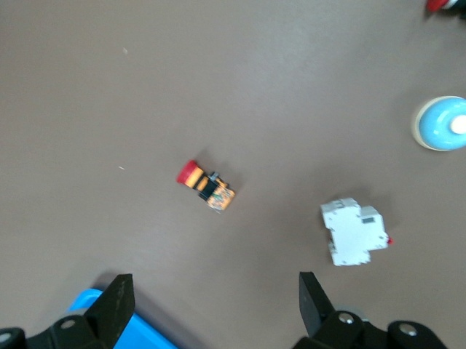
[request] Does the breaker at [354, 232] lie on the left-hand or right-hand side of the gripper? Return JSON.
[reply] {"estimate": "right"}
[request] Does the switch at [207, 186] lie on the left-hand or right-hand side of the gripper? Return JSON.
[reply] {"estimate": "left"}
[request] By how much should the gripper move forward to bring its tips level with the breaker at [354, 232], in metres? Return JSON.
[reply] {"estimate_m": 0.180}
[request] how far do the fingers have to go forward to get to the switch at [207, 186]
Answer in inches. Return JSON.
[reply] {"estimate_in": 8.6}
